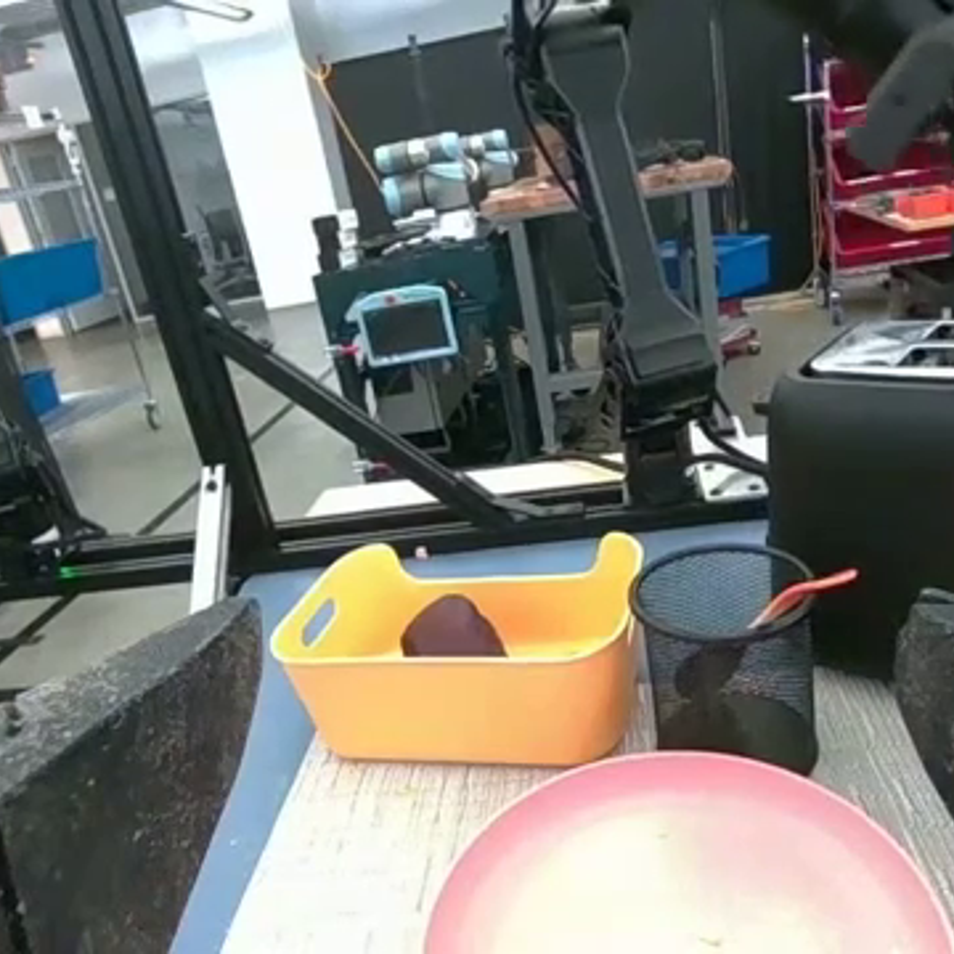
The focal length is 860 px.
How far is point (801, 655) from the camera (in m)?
0.393
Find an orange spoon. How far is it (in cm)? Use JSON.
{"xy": [798, 592], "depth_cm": 38.9}
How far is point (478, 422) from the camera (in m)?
3.000
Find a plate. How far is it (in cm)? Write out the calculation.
Location: (671, 851)
Edges: (465, 853), (904, 853)
Size in the image = 904 - 465 = 439 px
Actual size ≈ 17.8 cm
Depth = focal length × actual size / size in the image = 860 × 17.8 / 439 = 34.9 cm
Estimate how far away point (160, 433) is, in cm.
404.4
